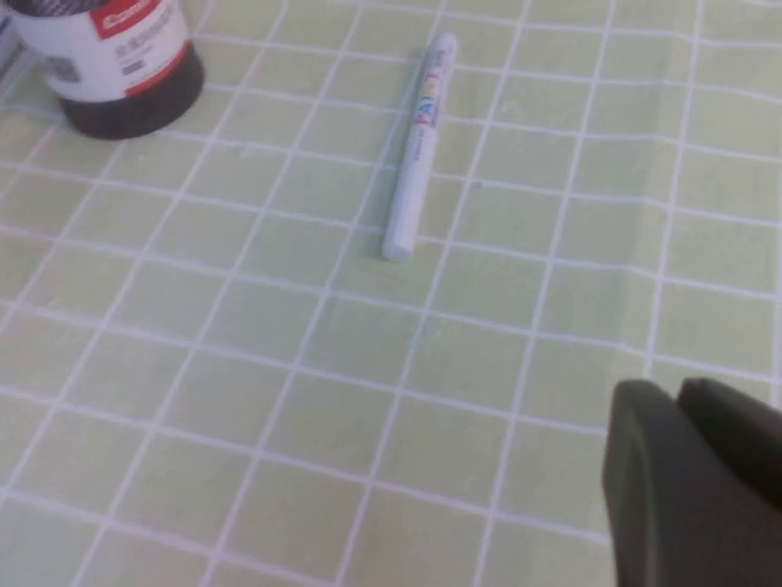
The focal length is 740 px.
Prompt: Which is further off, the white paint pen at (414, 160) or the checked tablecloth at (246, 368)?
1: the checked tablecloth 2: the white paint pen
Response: 2: the white paint pen

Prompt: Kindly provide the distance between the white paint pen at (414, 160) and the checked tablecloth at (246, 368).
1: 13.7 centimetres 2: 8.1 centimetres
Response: 1: 13.7 centimetres

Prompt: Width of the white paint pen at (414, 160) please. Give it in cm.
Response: 1.5 centimetres

